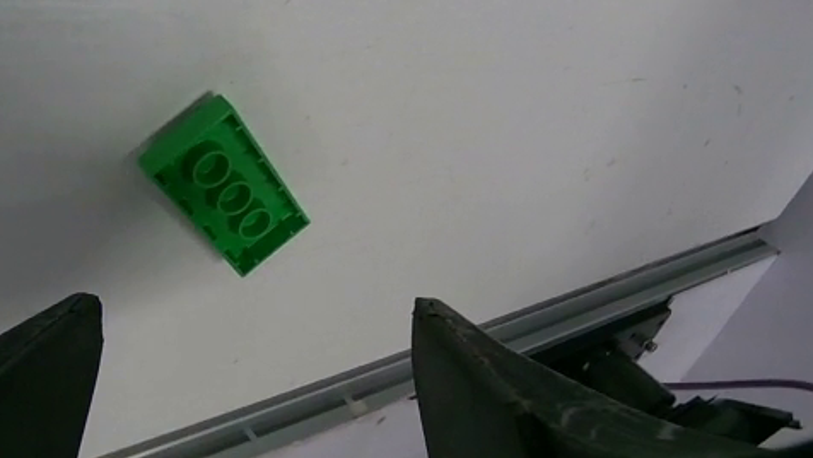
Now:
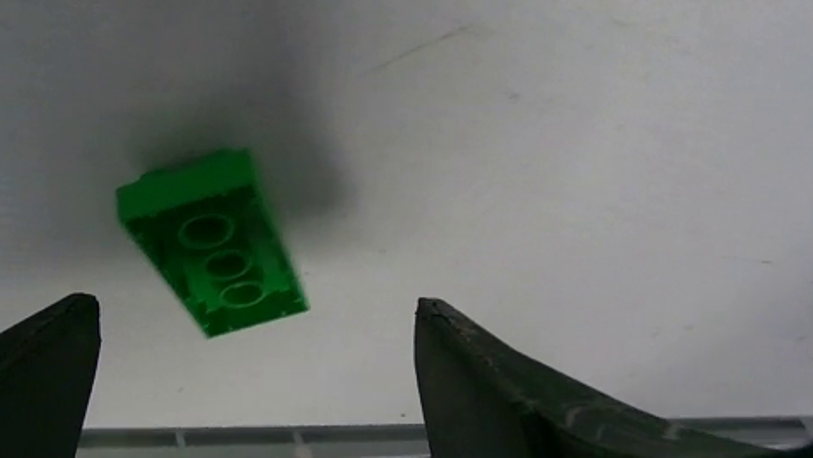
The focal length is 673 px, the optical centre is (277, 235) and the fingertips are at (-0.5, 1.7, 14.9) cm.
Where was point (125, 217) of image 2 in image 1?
[152, 172]
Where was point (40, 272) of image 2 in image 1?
[86, 253]
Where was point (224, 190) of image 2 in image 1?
[215, 125]
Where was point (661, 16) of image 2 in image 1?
out of view
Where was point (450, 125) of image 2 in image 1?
[353, 32]
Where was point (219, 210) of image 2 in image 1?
[216, 146]
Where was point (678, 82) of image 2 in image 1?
out of view
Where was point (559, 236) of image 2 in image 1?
[471, 105]
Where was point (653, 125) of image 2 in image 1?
out of view
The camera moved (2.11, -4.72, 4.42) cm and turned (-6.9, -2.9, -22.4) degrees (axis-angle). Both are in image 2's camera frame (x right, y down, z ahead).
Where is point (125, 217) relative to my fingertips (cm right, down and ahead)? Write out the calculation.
Match in image 1: (152, 172)
Lens distortion: small
Without the rotation = (152, 172) rotated by (6.9, 2.9, 22.4) degrees = (233, 54)
Parallax in y = 54 − 217 = -163 px
Pixels from centre = 54 − 235 = -181 px
Depth = (focal length × move down − pixels from centre × move ahead) / parallax = (673 × (-4.72) − (-181) × 4.42) / (-163) = (-3176.56 − (-800.02)) / (-163) = -2376.54 / (-163) = 14.6 cm
Right of the camera = (x − centre x) × depth / focal length = (125 − 277) × 14.6 / 673 = -3.3 cm
Down from the camera = (y − centre y) × depth / focal length = (217 − 235) × 14.6 / 673 = -0.4 cm
Offset = (right, down, depth) − fingertips = (-3.3, -0.4, 14.6) − (-0.5, 1.7, 14.9) = (-2.8, -2.1, -0.3) cm
Would the fingertips close on that exact spot? maybe
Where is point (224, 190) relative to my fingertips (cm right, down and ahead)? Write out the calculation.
Match in image 1: (215, 125)
Lens distortion: small
Without the rotation = (215, 125) rotated by (6.9, 2.9, 22.4) degrees = (311, 33)
Parallax in y = 33 − 190 = -157 px
Pixels from centre = 33 − 235 = -202 px
Depth = (focal length × move down − pixels from centre × move ahead) / parallax = (673 × (-4.72) − (-202) × 4.42) / (-157) = (-3176.56 − (-892.84)) / (-157) = -2283.72 / (-157) = 14.5 cm
Right of the camera = (x − centre x) × depth / focal length = (224 − 277) × 14.5 / 673 = -1.1 cm
Down from the camera = (y − centre y) × depth / focal length = (190 − 235) × 14.5 / 673 = -1.0 cm
Offset = (right, down, depth) − fingertips = (-1.1, -1.0, 14.5) − (-0.5, 1.7, 14.9) = (-0.6, -2.7, -0.4) cm
Would the fingertips close on that exact spot? no
